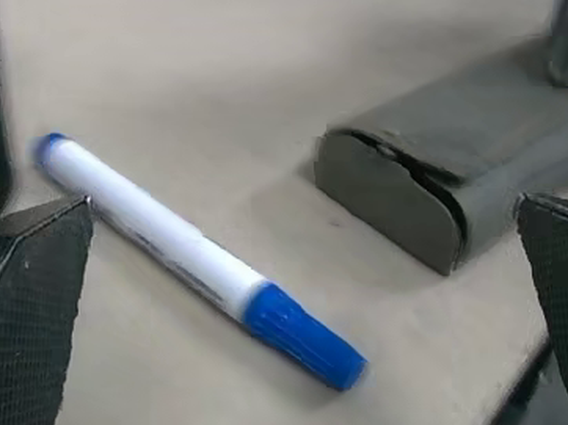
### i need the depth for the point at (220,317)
~0.160 metres.

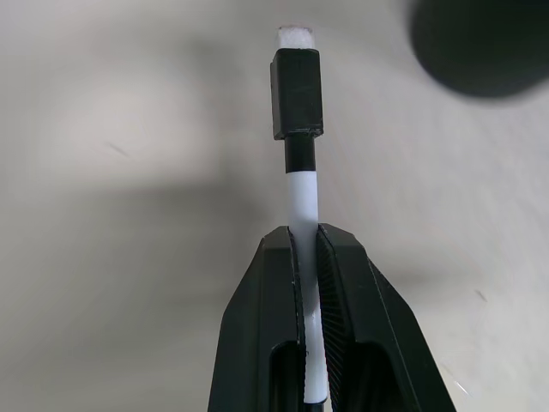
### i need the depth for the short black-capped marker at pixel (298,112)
~0.092 metres.

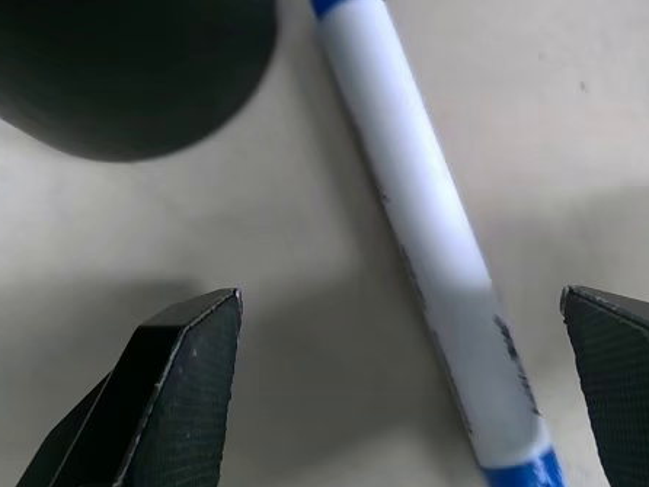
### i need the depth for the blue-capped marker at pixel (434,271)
~0.101 metres.

